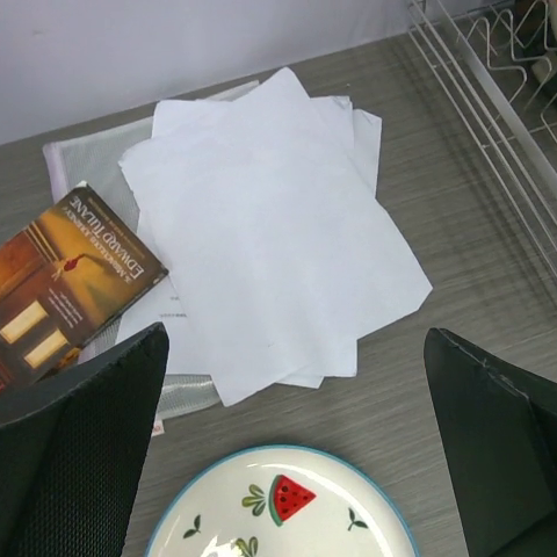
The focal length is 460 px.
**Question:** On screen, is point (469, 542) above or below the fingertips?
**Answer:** below

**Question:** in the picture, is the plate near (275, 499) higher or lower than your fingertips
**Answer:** lower

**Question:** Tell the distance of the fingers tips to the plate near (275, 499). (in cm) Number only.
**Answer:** 24.8

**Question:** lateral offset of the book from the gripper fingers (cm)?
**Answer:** 25.1 left

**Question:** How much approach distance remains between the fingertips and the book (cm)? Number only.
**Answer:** 15.5

